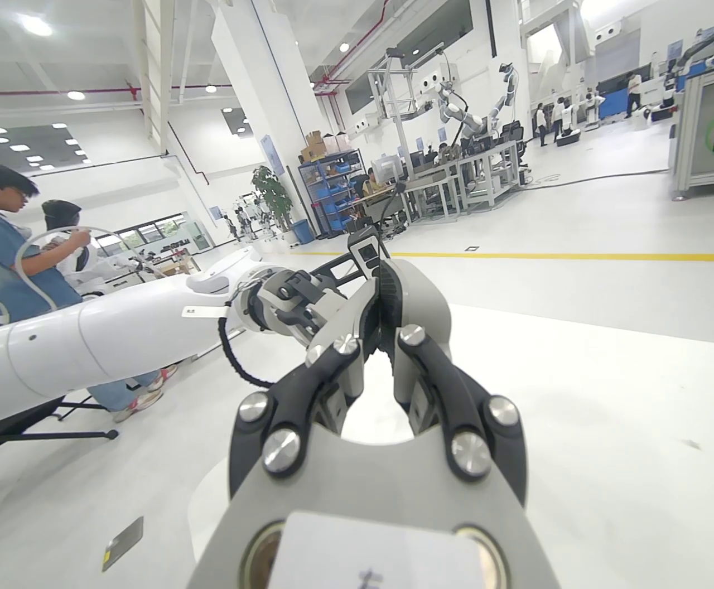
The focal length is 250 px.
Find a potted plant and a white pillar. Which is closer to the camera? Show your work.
Potted plant: pixel (266, 183), depth ≈ 501.7 cm
White pillar: pixel (254, 39), depth ≈ 409.4 cm
Compare the depths: 409.4 < 501.7
Closer to the camera: white pillar
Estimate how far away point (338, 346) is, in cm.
8.6
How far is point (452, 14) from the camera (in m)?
5.190
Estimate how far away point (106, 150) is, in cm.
525.1
